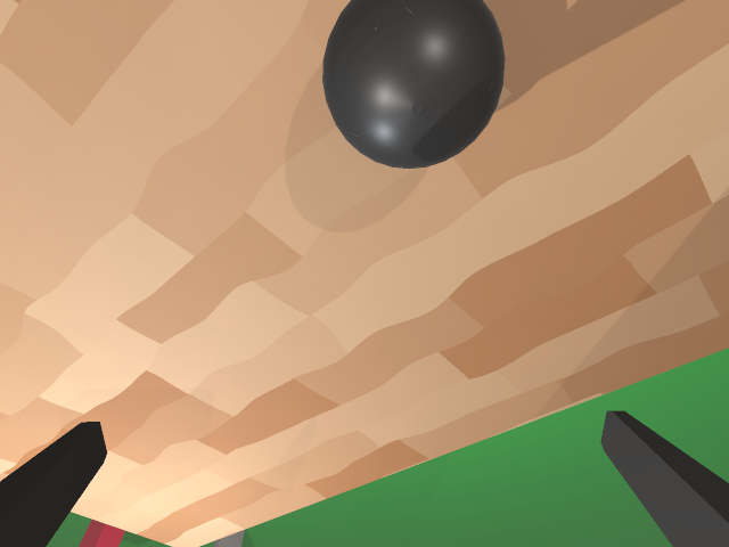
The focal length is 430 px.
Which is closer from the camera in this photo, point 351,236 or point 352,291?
point 351,236

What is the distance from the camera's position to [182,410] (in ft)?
1.252

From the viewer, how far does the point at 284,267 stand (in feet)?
0.898

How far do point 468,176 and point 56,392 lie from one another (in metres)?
0.382

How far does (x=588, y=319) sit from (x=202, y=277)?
10.29 inches

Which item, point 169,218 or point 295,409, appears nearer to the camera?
point 169,218

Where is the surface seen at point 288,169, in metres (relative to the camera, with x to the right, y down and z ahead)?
(-0.041, -0.056, 0.230)

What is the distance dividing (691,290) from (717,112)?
0.120 meters

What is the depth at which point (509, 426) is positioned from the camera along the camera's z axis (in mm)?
382

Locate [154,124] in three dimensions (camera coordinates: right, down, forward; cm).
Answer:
(-10.6, -7.5, 21.7)

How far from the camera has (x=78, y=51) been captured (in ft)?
0.644

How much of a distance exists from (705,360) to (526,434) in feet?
1.986

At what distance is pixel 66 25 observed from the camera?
0.190 meters

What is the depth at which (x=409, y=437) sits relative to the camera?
1.306 ft

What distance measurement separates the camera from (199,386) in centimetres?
35.8

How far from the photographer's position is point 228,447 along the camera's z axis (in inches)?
16.54

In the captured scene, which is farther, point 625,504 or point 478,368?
point 625,504
